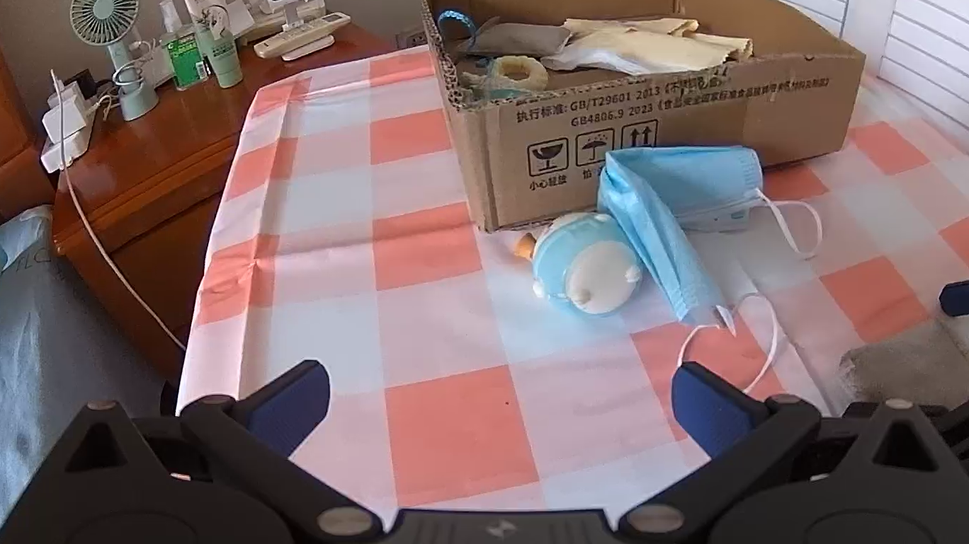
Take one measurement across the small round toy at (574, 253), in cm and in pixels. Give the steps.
Actual span ≈ 4.5 cm
Opposite edges: (556, 220), (607, 313)
Span in pixels = √((607 − 556)² + (313 − 220)²) = 106 px
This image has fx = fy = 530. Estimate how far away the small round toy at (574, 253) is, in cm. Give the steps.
Depth = focal length × actual span / span in pixels = 530 × 4.5 / 106 = 22.5 cm
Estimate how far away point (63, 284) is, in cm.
43.4
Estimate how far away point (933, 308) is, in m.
0.213
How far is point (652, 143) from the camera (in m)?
0.262
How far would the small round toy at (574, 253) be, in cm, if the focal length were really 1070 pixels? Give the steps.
Depth = focal length × actual span / span in pixels = 1070 × 4.5 / 106 = 45.4 cm
